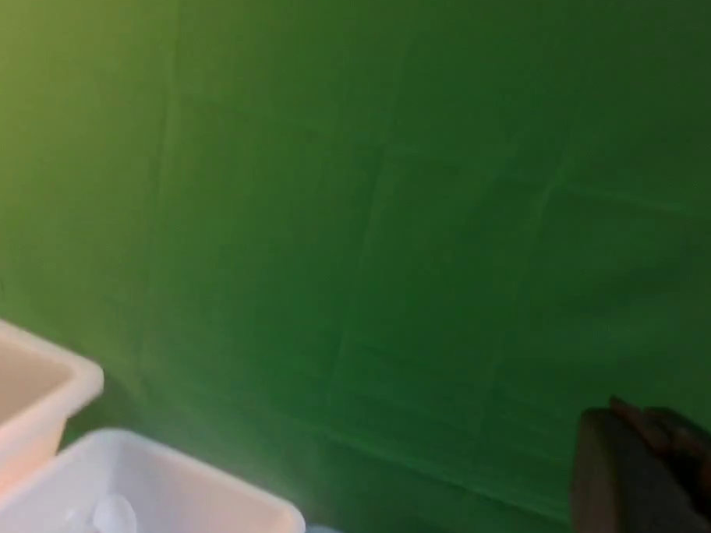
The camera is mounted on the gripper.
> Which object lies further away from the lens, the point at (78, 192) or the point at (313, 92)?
the point at (78, 192)
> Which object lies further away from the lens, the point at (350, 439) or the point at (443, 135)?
the point at (350, 439)
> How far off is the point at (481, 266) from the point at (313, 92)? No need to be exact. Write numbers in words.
twenty centimetres
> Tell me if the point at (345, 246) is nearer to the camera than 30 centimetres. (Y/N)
N
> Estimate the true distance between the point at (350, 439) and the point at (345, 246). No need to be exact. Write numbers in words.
eighteen centimetres
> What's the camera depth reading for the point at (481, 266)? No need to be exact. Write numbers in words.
fifty-seven centimetres
